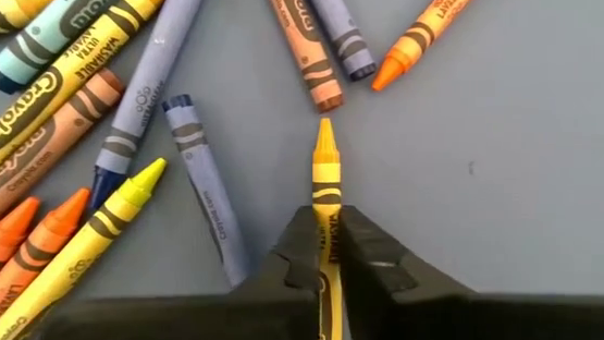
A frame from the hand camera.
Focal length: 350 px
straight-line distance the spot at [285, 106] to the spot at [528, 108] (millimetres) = 83
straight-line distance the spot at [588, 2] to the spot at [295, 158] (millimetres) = 115
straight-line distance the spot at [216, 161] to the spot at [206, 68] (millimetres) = 28
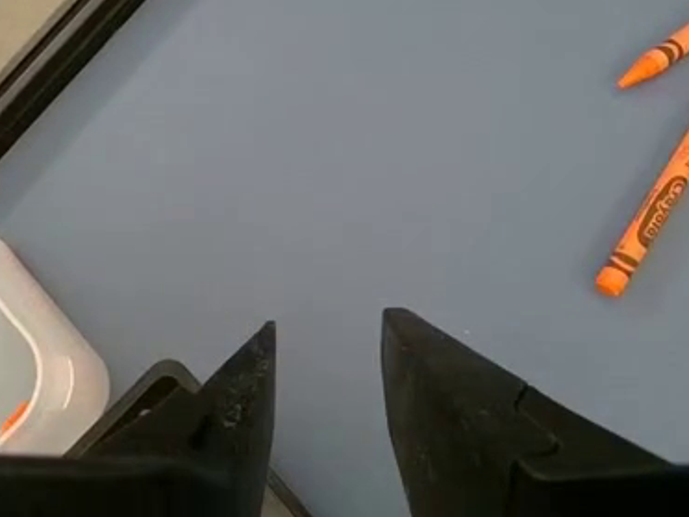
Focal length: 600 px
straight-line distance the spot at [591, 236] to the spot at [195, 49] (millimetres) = 189
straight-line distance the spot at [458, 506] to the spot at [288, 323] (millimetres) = 166
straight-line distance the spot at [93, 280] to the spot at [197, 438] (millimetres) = 218
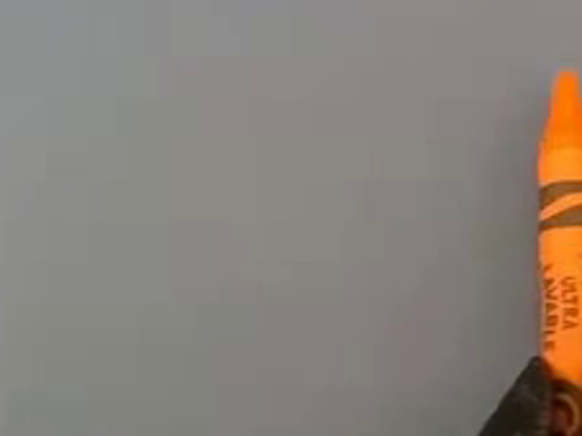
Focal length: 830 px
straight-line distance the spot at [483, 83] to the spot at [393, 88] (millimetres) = 11
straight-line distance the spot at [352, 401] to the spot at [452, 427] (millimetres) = 12
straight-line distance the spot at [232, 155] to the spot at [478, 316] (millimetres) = 36
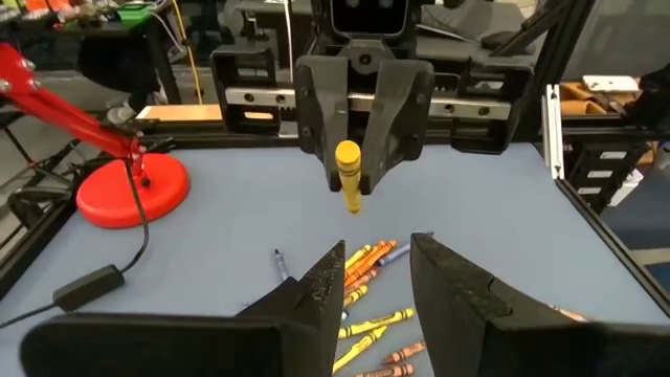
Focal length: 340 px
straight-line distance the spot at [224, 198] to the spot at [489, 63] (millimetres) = 409
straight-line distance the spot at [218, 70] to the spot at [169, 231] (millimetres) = 317
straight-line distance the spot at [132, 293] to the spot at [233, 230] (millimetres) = 133
